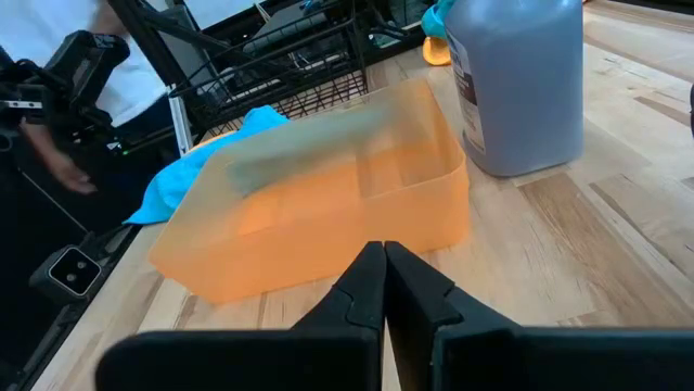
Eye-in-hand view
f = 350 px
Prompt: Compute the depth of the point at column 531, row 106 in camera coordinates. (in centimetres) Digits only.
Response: 25.6

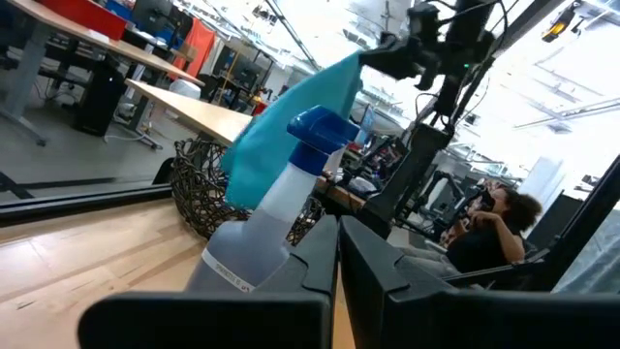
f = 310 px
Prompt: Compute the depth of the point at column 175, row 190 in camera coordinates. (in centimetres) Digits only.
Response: 54.0

